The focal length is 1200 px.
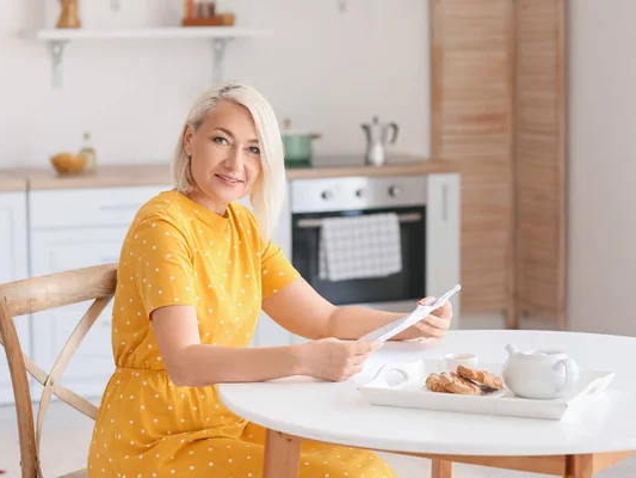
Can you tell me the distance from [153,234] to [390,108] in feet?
11.2

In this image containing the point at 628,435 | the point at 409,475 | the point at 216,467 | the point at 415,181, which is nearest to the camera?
the point at 628,435

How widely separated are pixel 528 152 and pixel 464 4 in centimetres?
72

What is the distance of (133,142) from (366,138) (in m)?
0.99

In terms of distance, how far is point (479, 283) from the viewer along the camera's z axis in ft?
18.4

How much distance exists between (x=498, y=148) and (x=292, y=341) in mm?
1435

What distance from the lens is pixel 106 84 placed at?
5.00 m

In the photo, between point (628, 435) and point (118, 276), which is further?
point (118, 276)

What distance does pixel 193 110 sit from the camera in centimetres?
233

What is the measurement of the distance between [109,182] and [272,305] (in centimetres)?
213

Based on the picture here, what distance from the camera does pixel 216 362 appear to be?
201 cm

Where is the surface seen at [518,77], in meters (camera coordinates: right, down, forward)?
(0.91, -0.74, 5.48)

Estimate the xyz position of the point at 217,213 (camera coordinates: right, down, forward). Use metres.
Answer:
(-0.20, -0.05, 2.37)

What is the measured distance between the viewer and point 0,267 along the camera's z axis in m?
4.37

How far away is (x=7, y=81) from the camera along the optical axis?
4.85 m

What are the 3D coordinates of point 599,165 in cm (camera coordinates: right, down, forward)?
(118, -31, 505)

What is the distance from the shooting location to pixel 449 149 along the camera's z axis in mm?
5467

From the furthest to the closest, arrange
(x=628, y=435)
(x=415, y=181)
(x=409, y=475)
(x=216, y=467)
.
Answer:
1. (x=415, y=181)
2. (x=409, y=475)
3. (x=216, y=467)
4. (x=628, y=435)

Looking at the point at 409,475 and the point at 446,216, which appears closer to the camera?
the point at 409,475

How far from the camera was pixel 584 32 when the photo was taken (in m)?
5.10

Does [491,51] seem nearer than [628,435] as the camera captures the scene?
No

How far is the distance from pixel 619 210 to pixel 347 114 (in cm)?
127

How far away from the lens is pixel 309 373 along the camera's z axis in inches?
79.3
